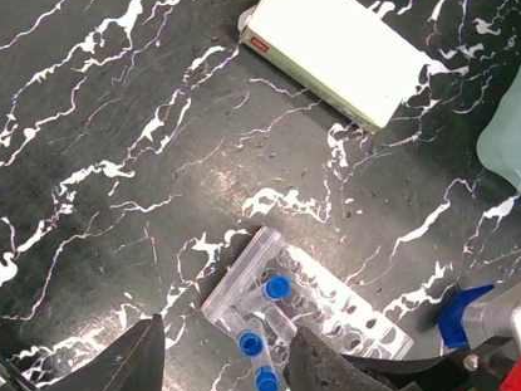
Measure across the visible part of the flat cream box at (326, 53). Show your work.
Actual span ≈ 6.0 cm
Edge pixels: (302, 84), (364, 8)
Apparent span = √((364 − 302)² + (84 − 8)²) = 98 px
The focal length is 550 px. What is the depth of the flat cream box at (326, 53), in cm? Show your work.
Distance from the camera = focal length × actual span / apparent span = 550 × 6.0 / 98 = 33.7 cm
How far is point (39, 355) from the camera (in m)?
0.376
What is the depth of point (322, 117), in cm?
38.7
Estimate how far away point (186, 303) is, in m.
0.390
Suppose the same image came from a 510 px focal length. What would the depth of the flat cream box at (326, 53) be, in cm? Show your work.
Distance from the camera = focal length × actual span / apparent span = 510 × 6.0 / 98 = 31.2 cm
